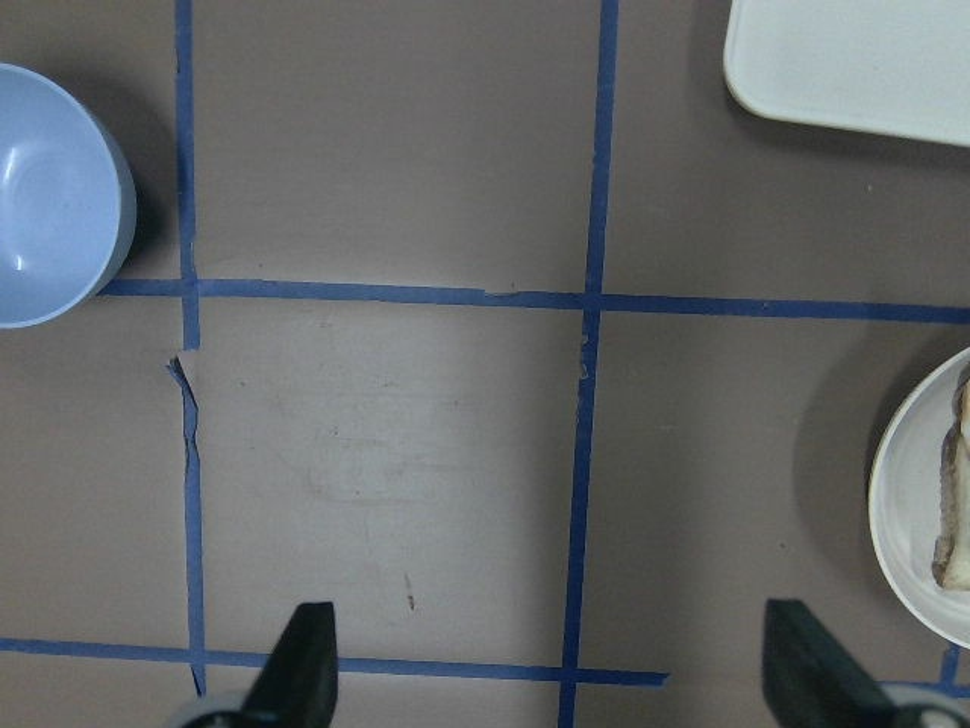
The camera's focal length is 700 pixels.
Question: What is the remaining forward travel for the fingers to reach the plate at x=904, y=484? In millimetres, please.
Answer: about 259 millimetres

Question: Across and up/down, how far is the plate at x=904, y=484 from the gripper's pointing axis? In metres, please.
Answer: right 0.238 metres, down 0.042 metres

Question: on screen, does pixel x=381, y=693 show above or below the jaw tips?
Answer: below

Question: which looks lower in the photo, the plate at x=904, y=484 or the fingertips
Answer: the fingertips

